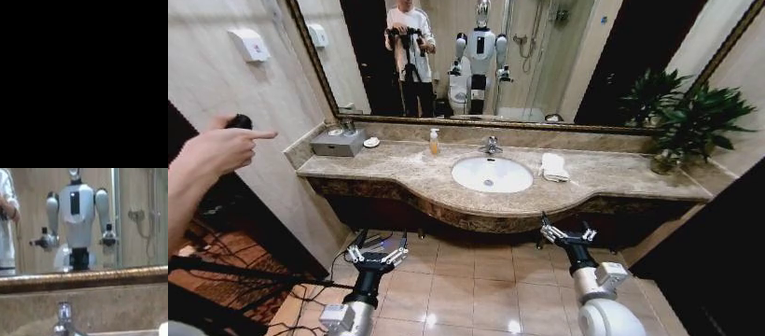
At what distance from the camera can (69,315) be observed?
0.88m

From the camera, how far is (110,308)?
0.96 meters

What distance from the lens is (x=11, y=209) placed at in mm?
2002

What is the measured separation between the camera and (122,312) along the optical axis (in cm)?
96.2

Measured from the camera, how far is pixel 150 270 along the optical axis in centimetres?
91.6

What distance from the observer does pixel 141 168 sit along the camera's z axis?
2.48m

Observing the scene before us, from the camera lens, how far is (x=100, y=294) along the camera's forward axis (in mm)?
964

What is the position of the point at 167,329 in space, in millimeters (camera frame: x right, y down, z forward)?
(242, 169, 755)

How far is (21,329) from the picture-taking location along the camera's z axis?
3.253 feet

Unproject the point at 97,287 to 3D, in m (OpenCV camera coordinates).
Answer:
(0.048, 0.096, 0.963)

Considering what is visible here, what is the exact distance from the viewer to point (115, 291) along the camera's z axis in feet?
3.15

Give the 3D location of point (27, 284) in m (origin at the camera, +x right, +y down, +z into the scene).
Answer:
(-0.200, 0.086, 0.969)
